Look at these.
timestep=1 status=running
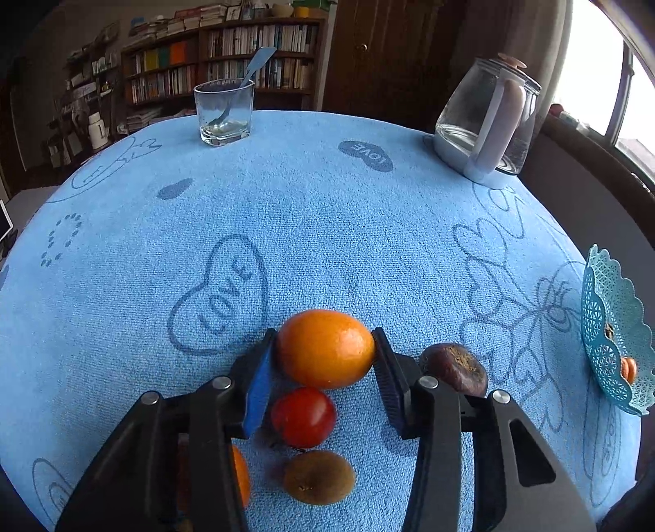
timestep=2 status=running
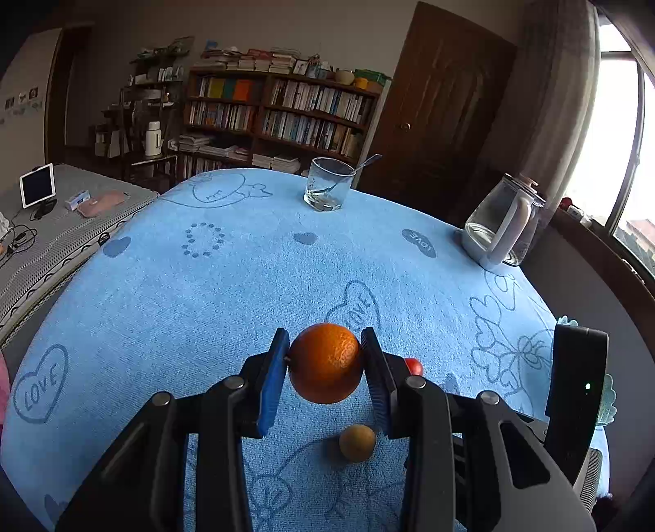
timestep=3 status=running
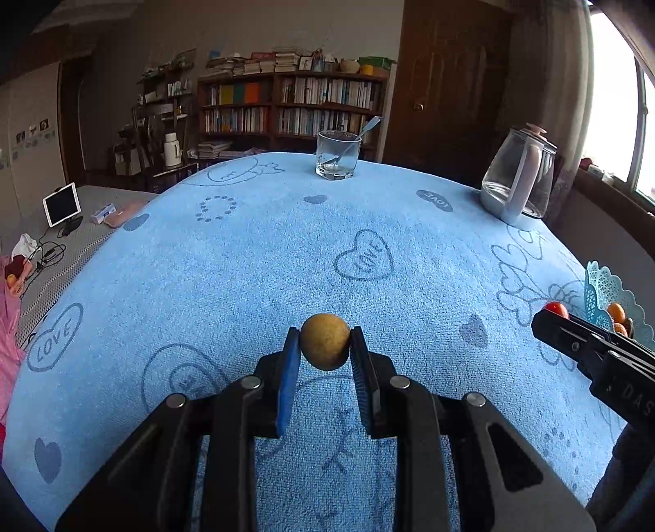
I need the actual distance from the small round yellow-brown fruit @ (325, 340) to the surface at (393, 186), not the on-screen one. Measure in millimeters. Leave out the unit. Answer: 374
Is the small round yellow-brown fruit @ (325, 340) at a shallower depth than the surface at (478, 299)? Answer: yes
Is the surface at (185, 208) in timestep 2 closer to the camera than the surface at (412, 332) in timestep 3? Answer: no
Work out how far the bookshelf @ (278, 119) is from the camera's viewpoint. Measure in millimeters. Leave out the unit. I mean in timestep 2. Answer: 1679
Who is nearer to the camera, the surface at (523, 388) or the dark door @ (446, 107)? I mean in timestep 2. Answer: surface at (523, 388)
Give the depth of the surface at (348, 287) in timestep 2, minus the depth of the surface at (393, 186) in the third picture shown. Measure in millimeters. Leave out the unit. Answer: -136
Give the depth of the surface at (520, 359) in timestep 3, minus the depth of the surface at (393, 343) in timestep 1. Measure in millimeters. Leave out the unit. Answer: 27
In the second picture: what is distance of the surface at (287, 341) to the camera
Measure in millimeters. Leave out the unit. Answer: 117
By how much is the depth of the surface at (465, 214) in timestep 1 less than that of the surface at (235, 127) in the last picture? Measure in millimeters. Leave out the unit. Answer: 1658
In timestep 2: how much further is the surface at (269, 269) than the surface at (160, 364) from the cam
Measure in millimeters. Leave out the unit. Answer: 116
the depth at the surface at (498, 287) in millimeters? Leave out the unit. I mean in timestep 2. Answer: 382
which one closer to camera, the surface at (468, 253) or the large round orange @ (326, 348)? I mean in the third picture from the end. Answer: large round orange @ (326, 348)
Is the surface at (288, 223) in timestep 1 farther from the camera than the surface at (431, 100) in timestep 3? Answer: no
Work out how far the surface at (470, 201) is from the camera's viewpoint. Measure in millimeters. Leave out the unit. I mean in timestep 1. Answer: 248
